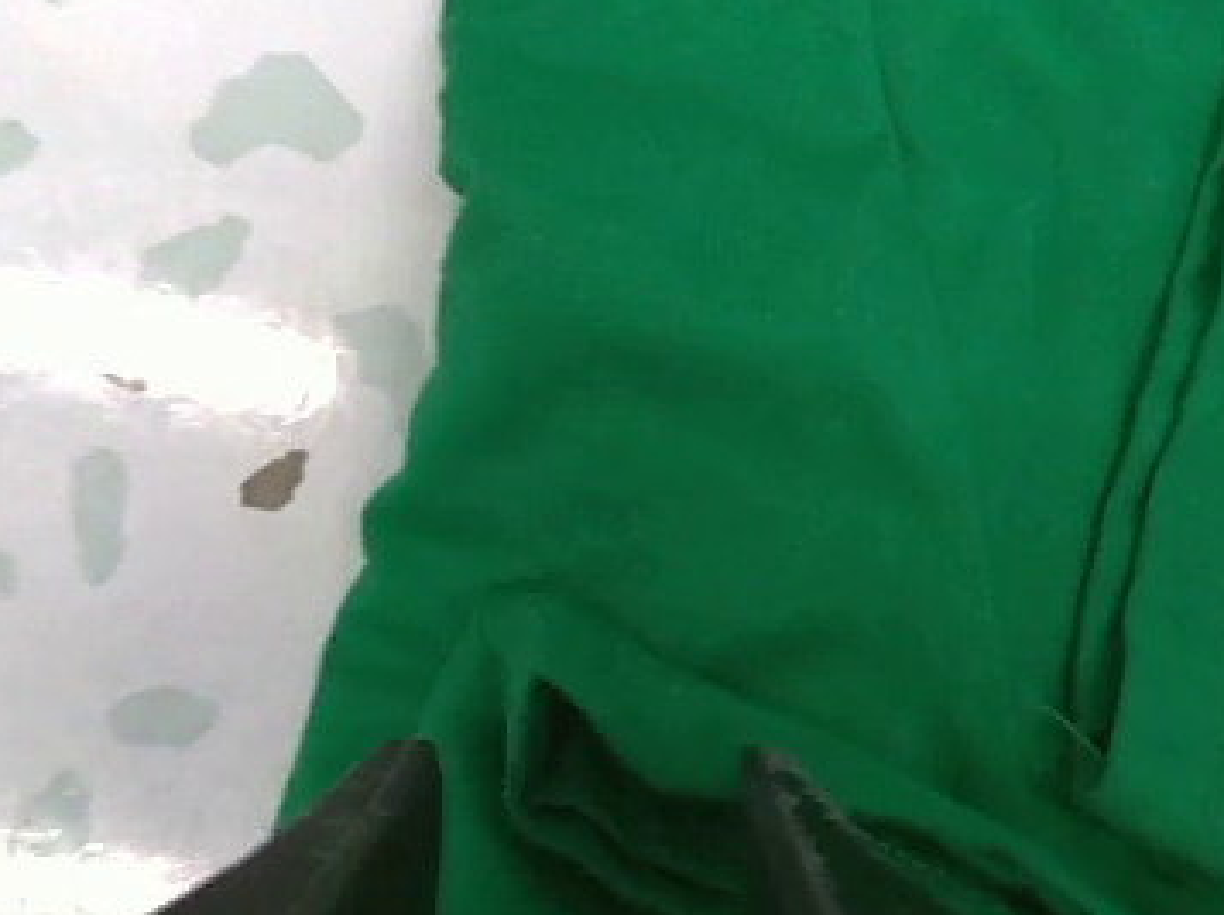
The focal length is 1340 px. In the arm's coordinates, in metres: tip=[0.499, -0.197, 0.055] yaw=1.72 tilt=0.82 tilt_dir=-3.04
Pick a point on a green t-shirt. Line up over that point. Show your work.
Green t-shirt: pixel (913, 234)
Spot straight below the gripper: (584, 742)
Gap right in the picture ≈ 0.043 m
Gap up in the picture ≈ 0.065 m
Picture right, in the arm's axes = (cos(yaw), sin(yaw)) = (cos(1.72), sin(1.72)) = (-0.149, 0.989)
Picture up, in the arm's axes = (-sin(yaw), cos(yaw)) = (-0.989, -0.149)
Move = gap right × picture right + gap up × picture up = 0.043 × (-0.149, 0.989) + 0.065 × (-0.989, -0.149) = (-0.071, 0.033) m
Target = tip + move = (0.499, -0.197) + (-0.071, 0.033) = (0.428, -0.164) m
Length of the move = √((-0.071)² + 0.033²) = 0.078 m
Already lined up (within 0.02 m)? 0.078 ≥ 0.02, so no
